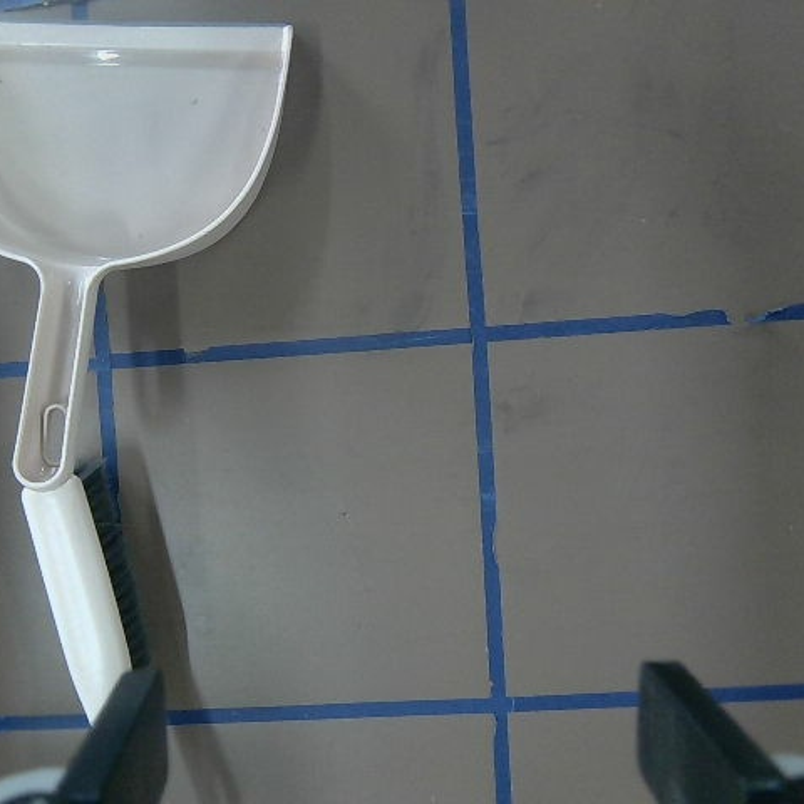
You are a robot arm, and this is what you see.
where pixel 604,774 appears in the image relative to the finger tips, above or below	below
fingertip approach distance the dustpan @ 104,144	36.0 centimetres
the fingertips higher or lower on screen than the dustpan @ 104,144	lower
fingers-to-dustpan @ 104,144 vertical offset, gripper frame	up: 19.2 centimetres
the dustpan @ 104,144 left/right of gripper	left
